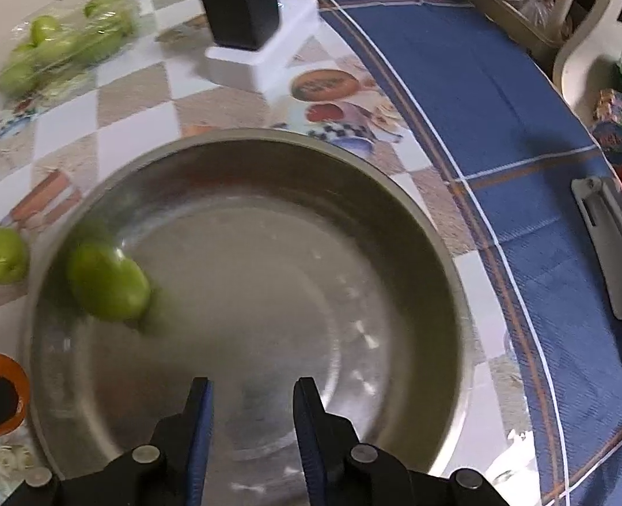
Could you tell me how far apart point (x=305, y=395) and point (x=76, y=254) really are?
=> 0.138 m
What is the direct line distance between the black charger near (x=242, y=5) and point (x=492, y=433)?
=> 0.294 m
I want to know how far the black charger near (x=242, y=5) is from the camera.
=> 0.185 m
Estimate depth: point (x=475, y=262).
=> 0.198 m
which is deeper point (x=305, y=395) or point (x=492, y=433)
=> Point (x=492, y=433)
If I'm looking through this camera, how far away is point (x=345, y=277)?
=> 0.193 m
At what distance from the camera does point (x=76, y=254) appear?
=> 0.154 m
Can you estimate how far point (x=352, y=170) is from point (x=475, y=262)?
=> 0.091 m
